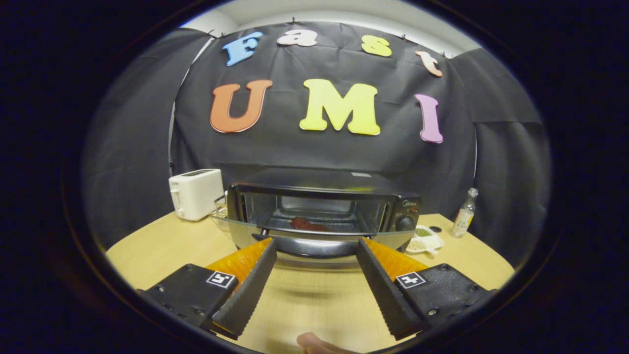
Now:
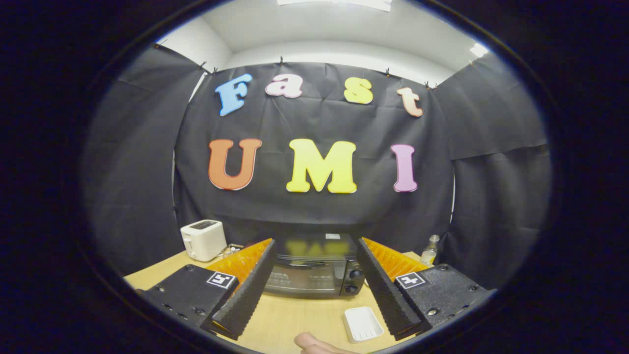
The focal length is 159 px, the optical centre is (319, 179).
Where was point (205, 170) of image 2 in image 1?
[206, 116]
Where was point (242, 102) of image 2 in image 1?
[251, 52]
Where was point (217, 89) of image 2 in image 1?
[225, 47]
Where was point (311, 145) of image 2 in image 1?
[328, 84]
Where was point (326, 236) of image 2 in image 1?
[352, 173]
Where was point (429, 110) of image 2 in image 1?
[448, 74]
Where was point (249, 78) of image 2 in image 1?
[260, 35]
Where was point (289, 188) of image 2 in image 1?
[302, 125]
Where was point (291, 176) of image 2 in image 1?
[305, 113]
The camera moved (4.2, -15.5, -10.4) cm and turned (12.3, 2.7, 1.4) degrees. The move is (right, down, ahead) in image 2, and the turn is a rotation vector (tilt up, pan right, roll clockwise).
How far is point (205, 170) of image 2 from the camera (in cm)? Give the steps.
In image 1: (206, 116)
Lens distortion: too large to triangulate
Estimated depth ≈ 70.5 cm
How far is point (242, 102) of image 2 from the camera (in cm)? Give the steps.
In image 1: (251, 52)
Lens distortion: too large to triangulate
Estimated depth ≈ 77.1 cm
